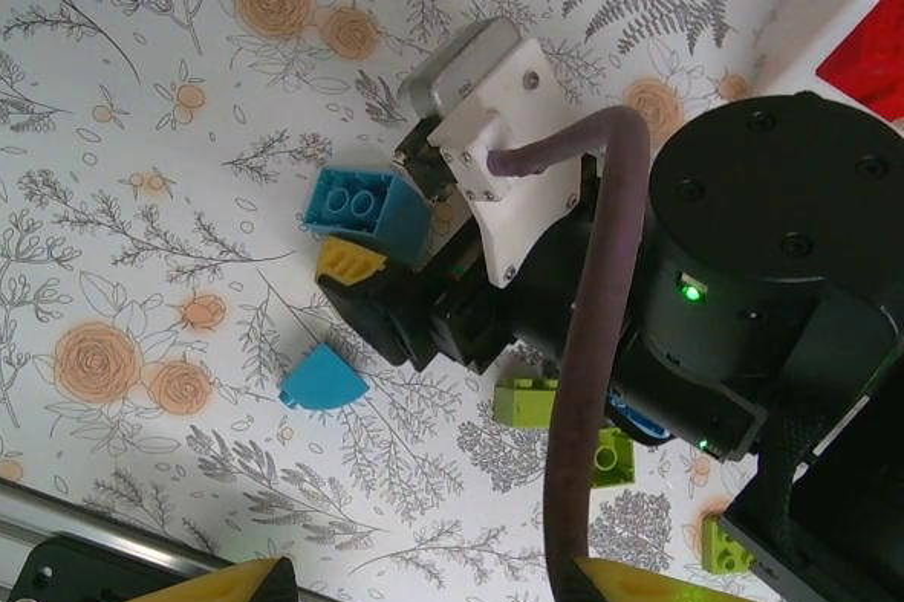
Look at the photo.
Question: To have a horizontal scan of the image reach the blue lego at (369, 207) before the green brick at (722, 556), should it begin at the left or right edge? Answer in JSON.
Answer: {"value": "left"}

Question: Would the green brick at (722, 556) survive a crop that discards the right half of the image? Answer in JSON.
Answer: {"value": "no"}

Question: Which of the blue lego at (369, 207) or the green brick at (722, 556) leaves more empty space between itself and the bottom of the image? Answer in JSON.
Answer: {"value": "the blue lego"}

